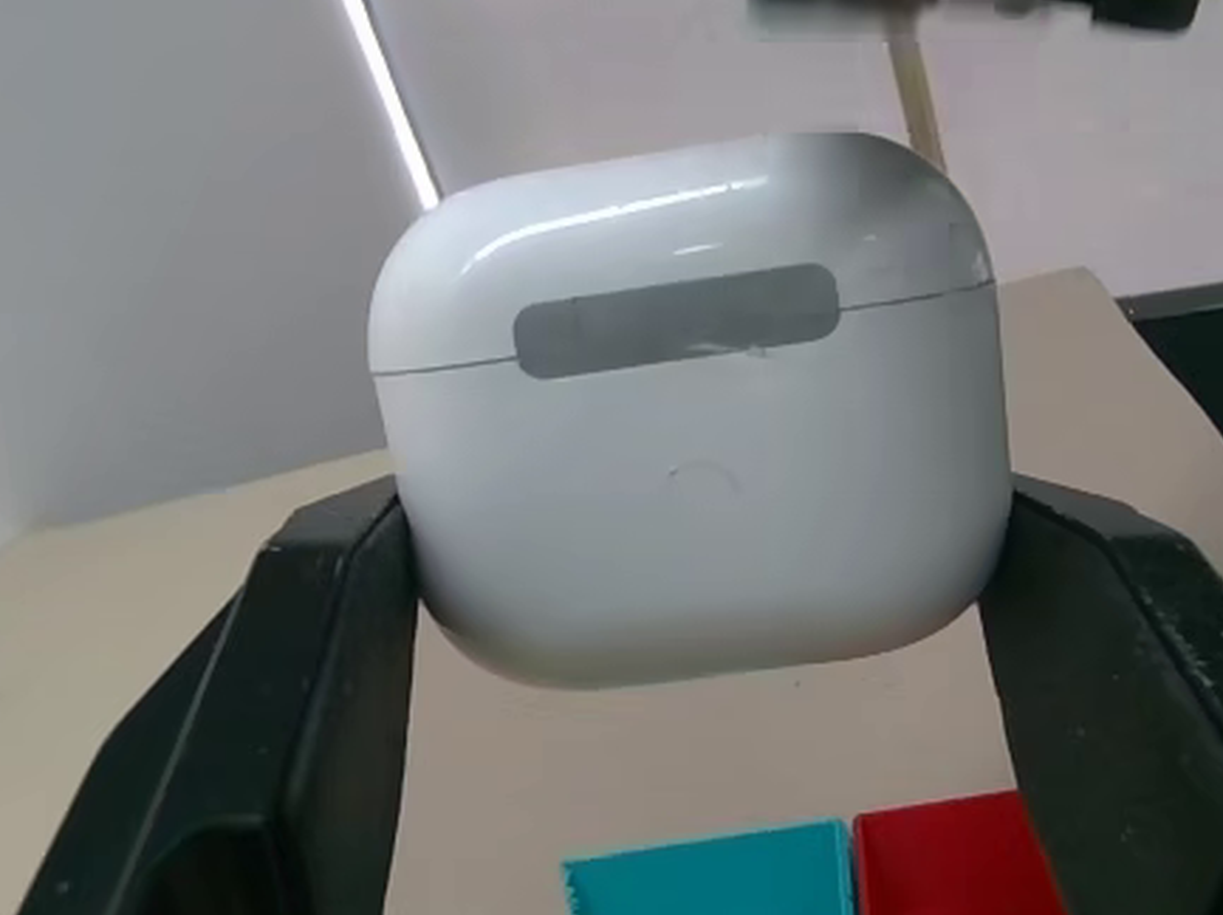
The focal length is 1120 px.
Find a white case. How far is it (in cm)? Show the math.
Pixel: (693, 408)
Edge pixels: (390, 449), (1001, 373)
Apparent span = sqrt((1001 - 390)^2 + (449 - 373)^2) = 616 px
Physical span ≈ 4.9 cm
Distance from the camera = focal length * physical span / apparent span = 1120 * 4.9 / 616 = 8.9 cm
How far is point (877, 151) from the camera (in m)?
0.084
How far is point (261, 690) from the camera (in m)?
0.067
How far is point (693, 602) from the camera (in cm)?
9.0
